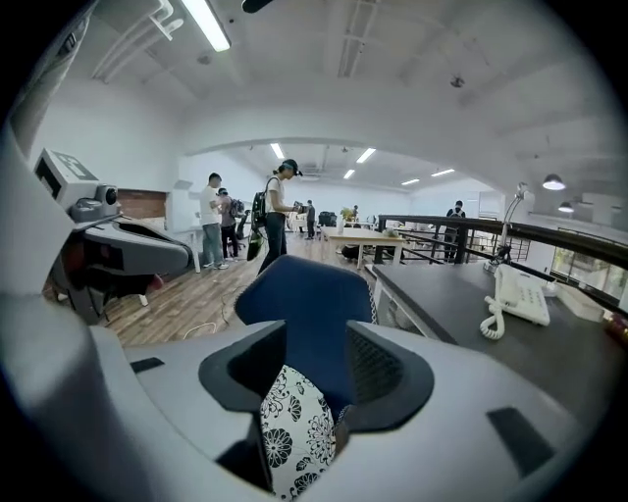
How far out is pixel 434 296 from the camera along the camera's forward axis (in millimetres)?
314

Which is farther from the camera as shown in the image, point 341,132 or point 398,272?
point 341,132

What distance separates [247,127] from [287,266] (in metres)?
2.645

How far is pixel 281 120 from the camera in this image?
1830 mm

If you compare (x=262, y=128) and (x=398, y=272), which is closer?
(x=398, y=272)

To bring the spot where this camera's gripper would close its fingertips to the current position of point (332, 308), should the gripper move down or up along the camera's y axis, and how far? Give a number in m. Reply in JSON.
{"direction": "down", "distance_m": 0.076}

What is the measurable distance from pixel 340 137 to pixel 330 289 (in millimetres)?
2469

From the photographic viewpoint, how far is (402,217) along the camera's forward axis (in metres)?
1.718

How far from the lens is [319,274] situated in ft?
1.123

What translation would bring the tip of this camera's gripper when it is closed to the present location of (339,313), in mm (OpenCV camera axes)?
(55, 83, 189)

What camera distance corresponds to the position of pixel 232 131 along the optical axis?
6.006ft

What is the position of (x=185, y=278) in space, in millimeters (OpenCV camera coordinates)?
(-2091, 482, 1890)

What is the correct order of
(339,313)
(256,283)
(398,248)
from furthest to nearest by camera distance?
(398,248), (256,283), (339,313)

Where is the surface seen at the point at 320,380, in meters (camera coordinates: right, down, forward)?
(0.010, 0.332, 0.298)

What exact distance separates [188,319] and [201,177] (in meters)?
3.091

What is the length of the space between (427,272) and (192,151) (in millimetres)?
3492

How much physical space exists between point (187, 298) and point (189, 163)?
2.511 m

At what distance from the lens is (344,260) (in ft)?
10.756

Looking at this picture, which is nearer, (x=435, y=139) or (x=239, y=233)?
(x=435, y=139)

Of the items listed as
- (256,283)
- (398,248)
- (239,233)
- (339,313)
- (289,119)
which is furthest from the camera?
(239,233)

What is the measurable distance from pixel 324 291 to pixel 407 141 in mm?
3004

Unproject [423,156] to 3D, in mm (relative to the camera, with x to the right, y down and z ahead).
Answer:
(1925, -1669, 2051)

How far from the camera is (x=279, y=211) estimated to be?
1.593 metres

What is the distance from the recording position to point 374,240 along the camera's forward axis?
4.588 ft

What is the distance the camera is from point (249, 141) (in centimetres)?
194.5

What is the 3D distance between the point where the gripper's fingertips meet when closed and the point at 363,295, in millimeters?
202

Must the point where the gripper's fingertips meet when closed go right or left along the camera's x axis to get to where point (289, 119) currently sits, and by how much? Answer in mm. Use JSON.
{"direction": "left", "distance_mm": 402}
